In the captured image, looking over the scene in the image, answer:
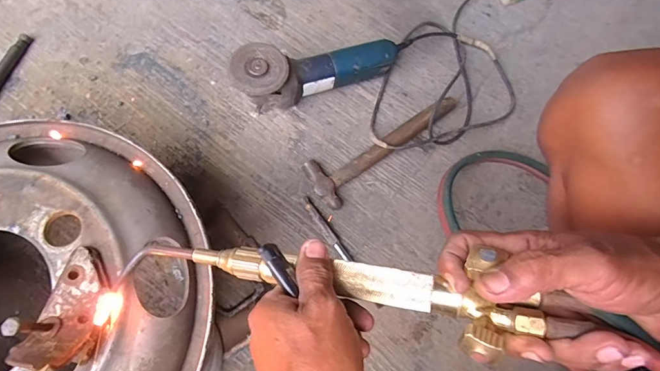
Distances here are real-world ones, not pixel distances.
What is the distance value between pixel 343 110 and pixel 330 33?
0.170 m

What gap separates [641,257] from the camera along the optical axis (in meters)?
0.233

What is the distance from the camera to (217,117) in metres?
0.660

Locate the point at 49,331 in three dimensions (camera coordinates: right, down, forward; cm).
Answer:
(-24.4, 12.7, 32.0)

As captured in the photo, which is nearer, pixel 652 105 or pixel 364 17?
pixel 652 105

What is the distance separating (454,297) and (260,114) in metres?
0.495

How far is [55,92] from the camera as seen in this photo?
647 mm

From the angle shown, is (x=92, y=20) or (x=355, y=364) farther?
(x=92, y=20)

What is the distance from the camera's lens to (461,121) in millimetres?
701

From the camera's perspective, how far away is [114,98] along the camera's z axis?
65.4 cm

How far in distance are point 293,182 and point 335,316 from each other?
0.410 m

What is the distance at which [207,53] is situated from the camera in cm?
69.7

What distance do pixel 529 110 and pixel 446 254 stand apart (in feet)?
1.862

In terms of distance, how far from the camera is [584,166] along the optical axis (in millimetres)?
314

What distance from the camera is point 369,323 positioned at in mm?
276

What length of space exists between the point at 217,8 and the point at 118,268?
1.850 feet

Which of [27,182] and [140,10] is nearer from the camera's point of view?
[27,182]

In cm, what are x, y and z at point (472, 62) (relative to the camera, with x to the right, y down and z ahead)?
(26.5, -23.2, 74.6)

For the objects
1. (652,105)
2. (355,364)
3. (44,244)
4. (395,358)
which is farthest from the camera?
(395,358)

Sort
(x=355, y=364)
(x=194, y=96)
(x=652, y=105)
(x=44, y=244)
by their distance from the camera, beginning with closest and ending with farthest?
(x=355, y=364)
(x=652, y=105)
(x=44, y=244)
(x=194, y=96)

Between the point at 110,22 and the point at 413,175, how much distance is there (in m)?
0.626

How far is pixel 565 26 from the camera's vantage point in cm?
81.2

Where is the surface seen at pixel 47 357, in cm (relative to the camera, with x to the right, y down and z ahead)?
(-22.9, 13.9, 29.9)
